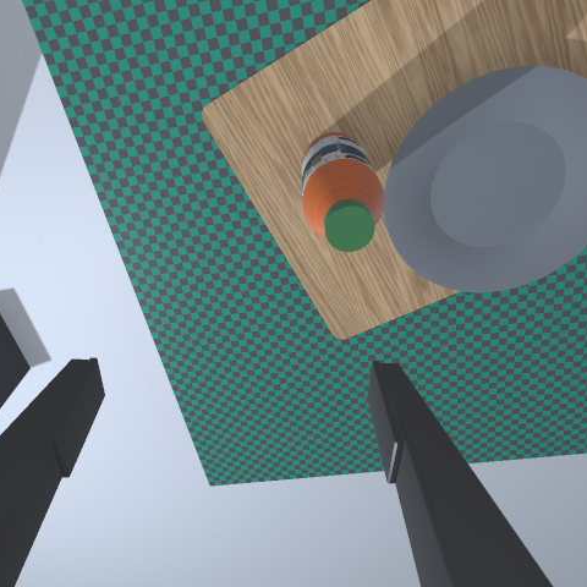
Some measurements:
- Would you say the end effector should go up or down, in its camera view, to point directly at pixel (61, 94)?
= up
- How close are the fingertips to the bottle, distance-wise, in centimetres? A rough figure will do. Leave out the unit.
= 20
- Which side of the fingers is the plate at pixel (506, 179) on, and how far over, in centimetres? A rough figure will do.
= 21 to the right
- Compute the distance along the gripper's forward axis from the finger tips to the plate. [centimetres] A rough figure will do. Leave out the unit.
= 31
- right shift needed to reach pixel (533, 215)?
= Yep.
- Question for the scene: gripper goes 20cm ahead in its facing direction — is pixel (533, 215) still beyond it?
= Yep.
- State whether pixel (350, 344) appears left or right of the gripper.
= right
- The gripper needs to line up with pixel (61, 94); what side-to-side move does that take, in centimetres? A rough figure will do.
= 17 to the left
